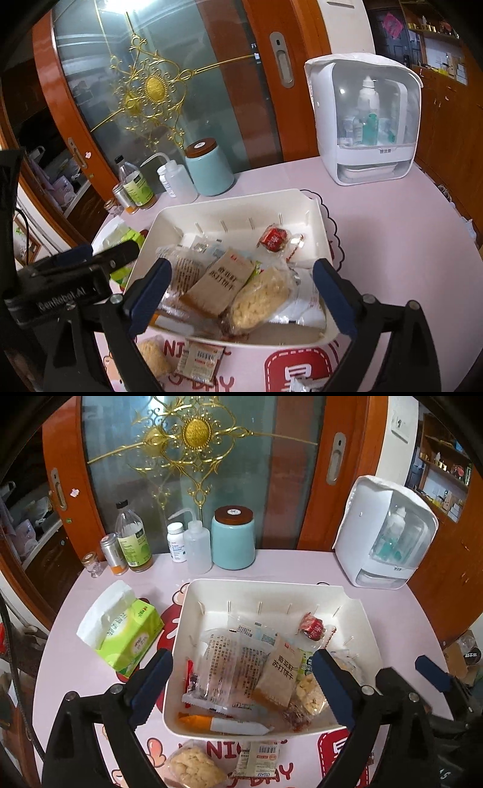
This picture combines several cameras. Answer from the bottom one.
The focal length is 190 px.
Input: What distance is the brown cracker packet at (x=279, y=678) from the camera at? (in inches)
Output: 9.8 in.
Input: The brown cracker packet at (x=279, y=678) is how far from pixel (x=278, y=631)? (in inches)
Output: 4.6 in.
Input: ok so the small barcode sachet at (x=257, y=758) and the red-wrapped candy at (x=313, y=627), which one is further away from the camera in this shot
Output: The red-wrapped candy.
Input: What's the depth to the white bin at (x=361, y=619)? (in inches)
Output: 11.3 in.
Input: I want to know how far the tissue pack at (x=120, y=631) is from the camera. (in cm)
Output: 25.8 cm.
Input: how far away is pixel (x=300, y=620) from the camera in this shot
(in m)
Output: 0.371 m.
